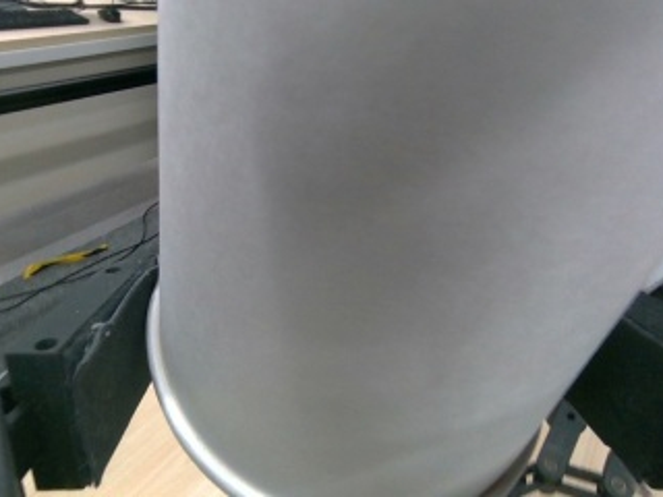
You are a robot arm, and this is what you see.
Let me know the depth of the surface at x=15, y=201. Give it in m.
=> 1.36
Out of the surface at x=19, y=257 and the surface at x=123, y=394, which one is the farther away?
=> surface at x=19, y=257
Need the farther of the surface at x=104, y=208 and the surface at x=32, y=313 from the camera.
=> surface at x=104, y=208
